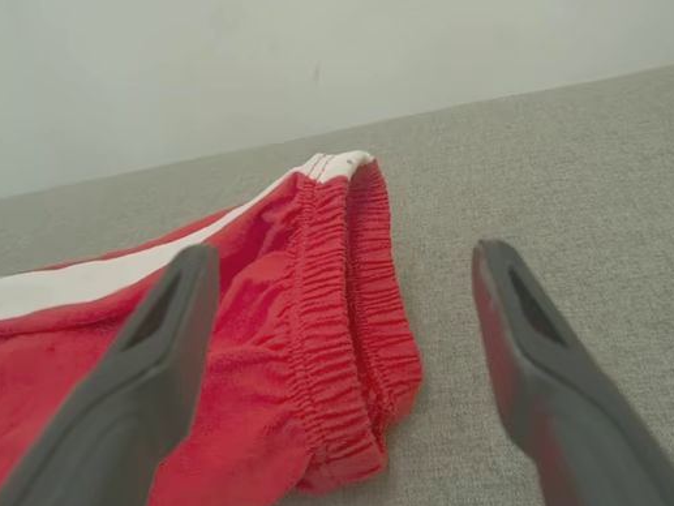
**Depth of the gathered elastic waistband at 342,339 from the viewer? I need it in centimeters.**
Estimated at 19 cm.

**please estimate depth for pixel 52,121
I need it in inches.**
I'd say 27 in.

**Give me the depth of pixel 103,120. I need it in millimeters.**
It's 681 mm away.

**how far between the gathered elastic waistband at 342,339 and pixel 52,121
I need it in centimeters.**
Around 61 cm.

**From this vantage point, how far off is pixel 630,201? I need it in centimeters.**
29 cm.

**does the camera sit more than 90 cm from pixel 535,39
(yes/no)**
no

